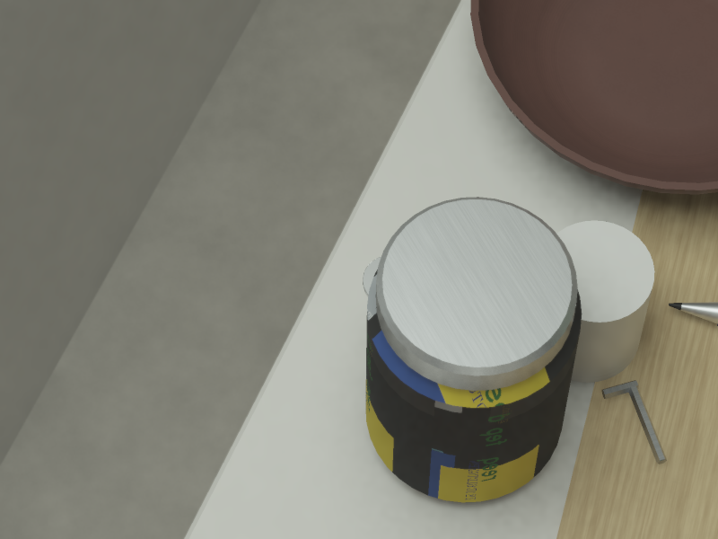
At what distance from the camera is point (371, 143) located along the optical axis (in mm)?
1978

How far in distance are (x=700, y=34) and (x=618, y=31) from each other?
0.104 feet

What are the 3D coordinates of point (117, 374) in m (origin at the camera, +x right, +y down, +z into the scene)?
(-0.185, 0.080, 1.882)

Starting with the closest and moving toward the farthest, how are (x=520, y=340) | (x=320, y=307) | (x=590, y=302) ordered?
(x=520, y=340) → (x=590, y=302) → (x=320, y=307)

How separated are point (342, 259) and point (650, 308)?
11.5cm

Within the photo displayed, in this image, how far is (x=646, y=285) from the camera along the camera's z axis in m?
0.851

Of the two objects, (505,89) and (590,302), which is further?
(505,89)

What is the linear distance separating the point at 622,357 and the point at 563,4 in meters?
0.156

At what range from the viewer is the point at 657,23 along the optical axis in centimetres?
95.4

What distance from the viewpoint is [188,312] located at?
1.907 meters

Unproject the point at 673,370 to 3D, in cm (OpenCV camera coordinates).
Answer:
(11.4, 3.6, 88.9)

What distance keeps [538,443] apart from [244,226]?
3.671ft

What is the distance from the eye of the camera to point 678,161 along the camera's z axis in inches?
36.30

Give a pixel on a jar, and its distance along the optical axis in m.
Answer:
[470, 349], 0.778 m

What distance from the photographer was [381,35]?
2.027 meters

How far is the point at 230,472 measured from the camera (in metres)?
0.872

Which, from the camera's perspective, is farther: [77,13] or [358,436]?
[77,13]

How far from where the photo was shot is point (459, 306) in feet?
2.576
